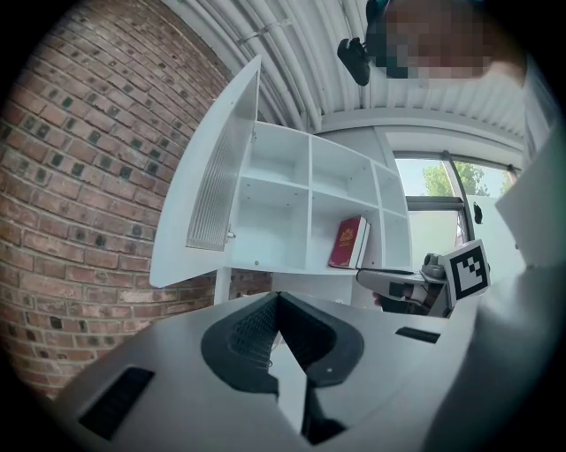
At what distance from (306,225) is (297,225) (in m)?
0.100

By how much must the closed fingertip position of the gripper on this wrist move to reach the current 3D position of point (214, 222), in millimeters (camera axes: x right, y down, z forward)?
(-151, -61, 153)

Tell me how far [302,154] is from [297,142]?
66mm

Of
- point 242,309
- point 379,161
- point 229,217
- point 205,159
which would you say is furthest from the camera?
point 379,161

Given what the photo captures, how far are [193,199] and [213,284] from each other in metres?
0.616

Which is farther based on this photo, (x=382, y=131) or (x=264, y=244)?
(x=382, y=131)

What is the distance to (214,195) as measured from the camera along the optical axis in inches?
9.51

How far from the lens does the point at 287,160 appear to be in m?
0.772

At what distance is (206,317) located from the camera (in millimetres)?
62

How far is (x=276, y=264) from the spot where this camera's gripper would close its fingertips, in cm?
57.5

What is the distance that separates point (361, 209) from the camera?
62.9 cm

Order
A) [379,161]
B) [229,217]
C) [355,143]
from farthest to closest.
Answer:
[355,143], [379,161], [229,217]

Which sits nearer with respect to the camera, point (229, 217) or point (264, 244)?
point (229, 217)

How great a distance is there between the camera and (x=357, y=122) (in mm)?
1118

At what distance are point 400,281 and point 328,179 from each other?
32.54 inches

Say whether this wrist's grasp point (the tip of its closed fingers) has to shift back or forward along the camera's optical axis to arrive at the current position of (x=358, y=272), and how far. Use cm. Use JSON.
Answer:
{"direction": "forward", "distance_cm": 8.4}

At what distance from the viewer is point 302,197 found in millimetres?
571

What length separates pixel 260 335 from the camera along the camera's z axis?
0.077 m

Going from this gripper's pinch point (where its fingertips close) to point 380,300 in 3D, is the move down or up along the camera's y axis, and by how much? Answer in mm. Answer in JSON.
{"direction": "down", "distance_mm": 77}

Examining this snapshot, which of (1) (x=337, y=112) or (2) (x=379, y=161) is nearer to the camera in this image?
(2) (x=379, y=161)

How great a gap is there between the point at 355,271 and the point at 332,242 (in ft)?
0.815

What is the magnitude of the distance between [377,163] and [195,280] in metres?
1.183

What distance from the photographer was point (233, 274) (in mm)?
750

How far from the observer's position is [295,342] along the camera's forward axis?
0.079 meters

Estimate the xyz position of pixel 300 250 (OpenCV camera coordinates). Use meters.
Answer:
(0.070, 0.098, 0.516)

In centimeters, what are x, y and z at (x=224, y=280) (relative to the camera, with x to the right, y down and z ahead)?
(-20.2, 19.1, 42.3)

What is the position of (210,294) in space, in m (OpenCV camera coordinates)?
(-0.369, 0.354, 0.589)
